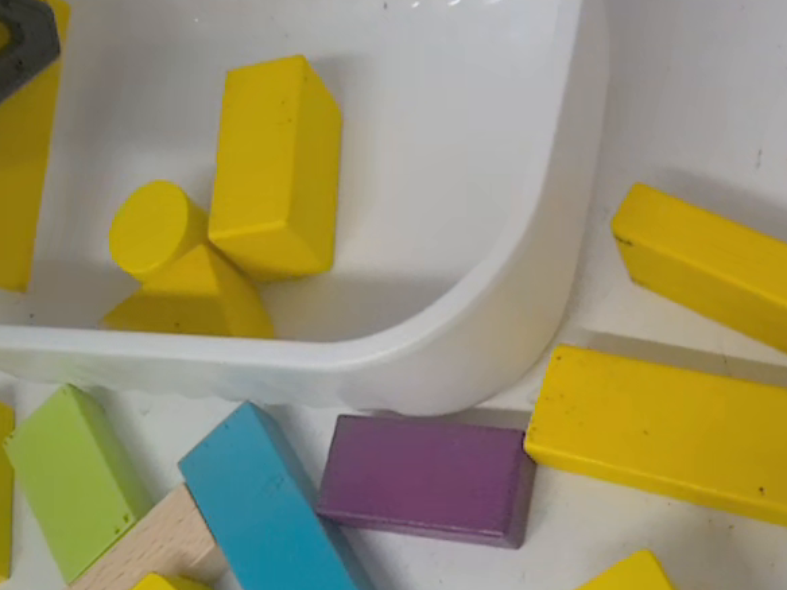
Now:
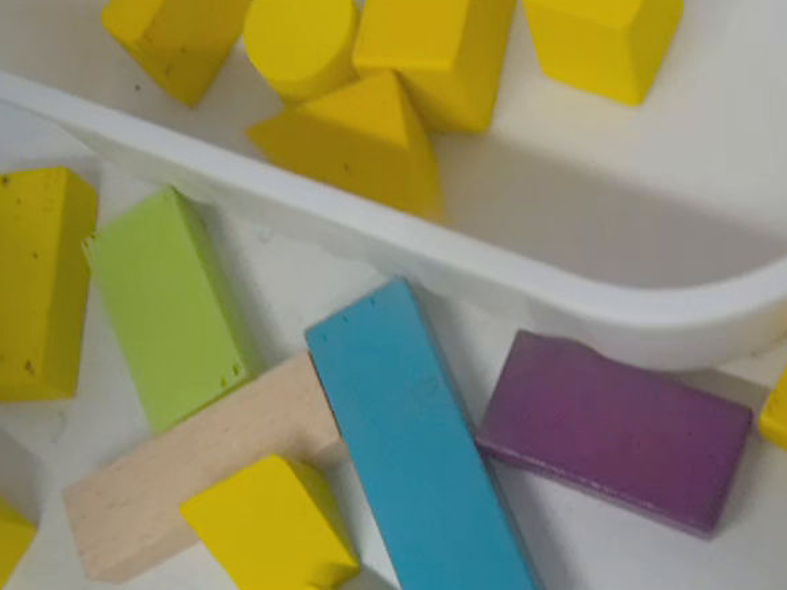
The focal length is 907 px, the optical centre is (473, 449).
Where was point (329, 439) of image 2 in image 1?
[205, 550]
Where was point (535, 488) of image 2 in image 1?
[374, 543]
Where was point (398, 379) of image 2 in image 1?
[247, 488]
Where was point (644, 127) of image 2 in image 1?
[416, 245]
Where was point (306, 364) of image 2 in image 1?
[183, 492]
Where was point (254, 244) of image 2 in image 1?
[141, 412]
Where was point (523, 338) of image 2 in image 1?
[343, 421]
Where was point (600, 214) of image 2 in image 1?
[393, 320]
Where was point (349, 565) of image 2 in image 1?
out of view
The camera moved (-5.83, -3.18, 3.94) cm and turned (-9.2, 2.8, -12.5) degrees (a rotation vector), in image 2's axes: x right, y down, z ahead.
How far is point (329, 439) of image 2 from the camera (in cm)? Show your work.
Same point in image 1: (205, 550)
Lens distortion: small
Without the rotation = (205, 550) rotated by (9.2, -2.8, 12.5) degrees = (156, 339)
Parallax in x = 156 - 329 = -173 px
Pixels from centre = 156 - 473 = -317 px
Depth = (focal length * move right - pixels from centre * move ahead) / parallax = (907 * (-5.83) - (-317) * 3.94) / (-173) = (-5287.81 - (-1248.98)) / (-173) = -4038.83 / (-173) = 23.3 cm
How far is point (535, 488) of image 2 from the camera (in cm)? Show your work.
Same point in image 1: (374, 543)
Lens distortion: small
Without the rotation = (374, 543) rotated by (9.2, -2.8, 12.5) degrees = (327, 370)
Parallax in x = 327 - 535 = -208 px
Pixels from centre = 327 - 473 = -146 px
Depth = (focal length * move right - pixels from centre * move ahead) / parallax = (907 * (-5.83) - (-146) * 3.94) / (-208) = (-5287.81 - (-575.24)) / (-208) = -4712.57 / (-208) = 22.7 cm
